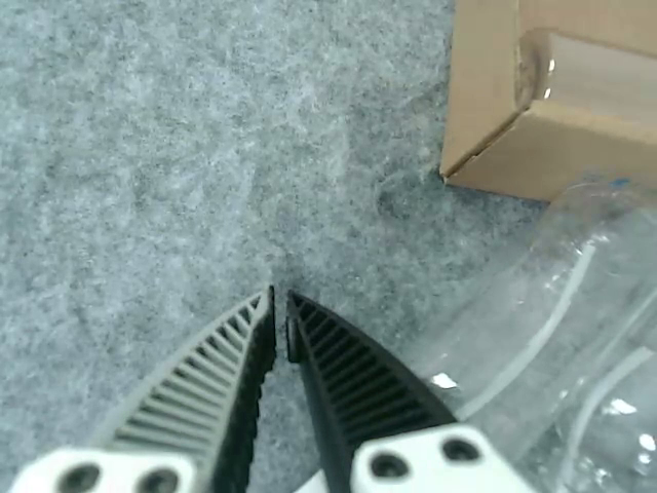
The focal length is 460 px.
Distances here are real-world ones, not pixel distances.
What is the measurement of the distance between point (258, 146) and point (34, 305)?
0.320ft

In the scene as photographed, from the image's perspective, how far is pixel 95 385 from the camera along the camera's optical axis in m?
0.158

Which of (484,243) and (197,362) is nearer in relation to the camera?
(197,362)

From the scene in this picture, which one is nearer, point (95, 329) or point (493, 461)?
point (493, 461)

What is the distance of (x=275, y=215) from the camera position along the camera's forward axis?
0.175m

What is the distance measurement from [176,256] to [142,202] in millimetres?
24

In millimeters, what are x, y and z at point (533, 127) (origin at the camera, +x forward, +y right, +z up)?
(140, 62, 37)

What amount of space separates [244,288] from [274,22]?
11.2cm

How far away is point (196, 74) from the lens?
18.4 centimetres

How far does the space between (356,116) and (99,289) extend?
4.61 inches

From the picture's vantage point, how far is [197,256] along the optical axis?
0.555 feet

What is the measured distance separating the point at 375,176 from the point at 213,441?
0.413 ft

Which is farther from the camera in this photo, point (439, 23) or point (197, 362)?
point (439, 23)

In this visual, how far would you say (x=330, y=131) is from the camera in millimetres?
185

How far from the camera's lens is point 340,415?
0.090 m

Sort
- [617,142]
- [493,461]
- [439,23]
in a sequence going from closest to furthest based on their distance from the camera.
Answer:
[493,461], [617,142], [439,23]

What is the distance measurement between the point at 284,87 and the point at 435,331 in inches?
4.41

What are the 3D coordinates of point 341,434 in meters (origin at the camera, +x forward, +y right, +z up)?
(0.085, 0.003, -0.034)

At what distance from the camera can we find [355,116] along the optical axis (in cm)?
18.7

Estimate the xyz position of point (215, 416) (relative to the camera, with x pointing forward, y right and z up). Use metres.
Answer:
(0.087, -0.021, -0.031)

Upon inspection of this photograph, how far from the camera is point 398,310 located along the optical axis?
0.565 feet

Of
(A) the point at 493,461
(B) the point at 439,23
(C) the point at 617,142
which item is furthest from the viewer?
(B) the point at 439,23

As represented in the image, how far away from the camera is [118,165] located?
0.174 m
